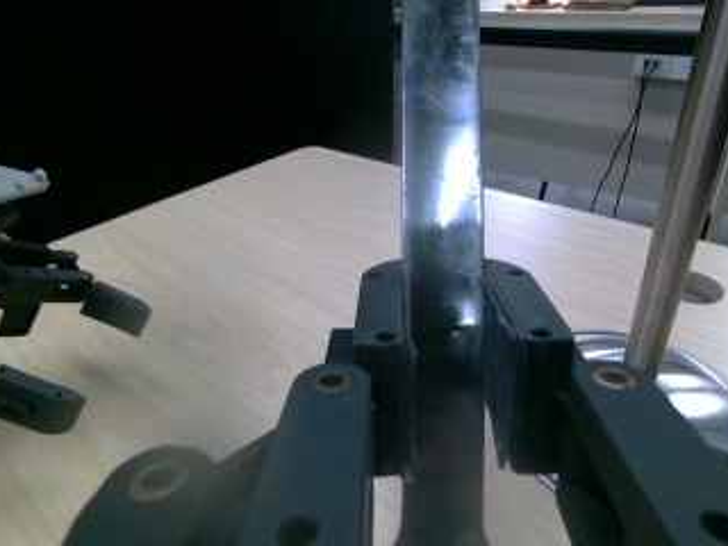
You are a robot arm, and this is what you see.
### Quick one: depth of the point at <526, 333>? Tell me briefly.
Depth: 7.2 centimetres.

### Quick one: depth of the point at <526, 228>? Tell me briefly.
Depth: 48.3 centimetres.

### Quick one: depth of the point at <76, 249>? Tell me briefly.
Depth: 54.0 centimetres.

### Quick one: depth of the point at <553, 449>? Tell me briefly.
Depth: 7.4 centimetres.

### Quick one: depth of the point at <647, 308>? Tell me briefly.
Depth: 23.3 centimetres.

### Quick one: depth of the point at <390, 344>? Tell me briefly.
Depth: 7.3 centimetres.

